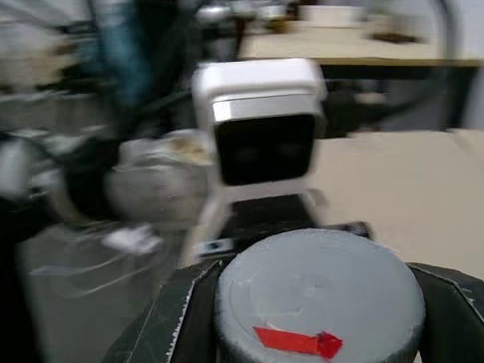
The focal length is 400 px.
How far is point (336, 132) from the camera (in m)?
0.168
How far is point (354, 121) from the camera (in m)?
0.164
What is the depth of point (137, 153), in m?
0.256
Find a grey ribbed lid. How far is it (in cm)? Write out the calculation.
Location: (312, 281)
Edge pixels: (218, 313), (422, 321)
Apparent span = sqrt((422 - 218)^2 + (321 - 313)^2) = 204 px
Actual span ≈ 4.1 cm
Distance from the camera = focal length * actual span / apparent span = 400 * 4.1 / 204 = 8.0 cm
